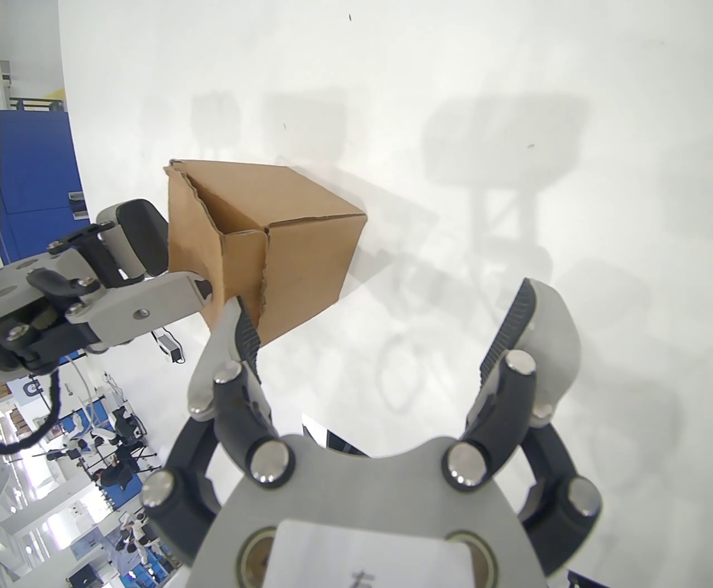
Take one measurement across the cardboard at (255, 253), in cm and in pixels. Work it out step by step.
Real span ≈ 11.0 cm
Edge pixels: (169, 248), (350, 259)
Span in pixels = sqrt((350 - 169)^2 + (259 - 248)^2) = 181 px
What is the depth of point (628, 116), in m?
0.103
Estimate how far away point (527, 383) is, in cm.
7.0
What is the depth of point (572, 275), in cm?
13.0
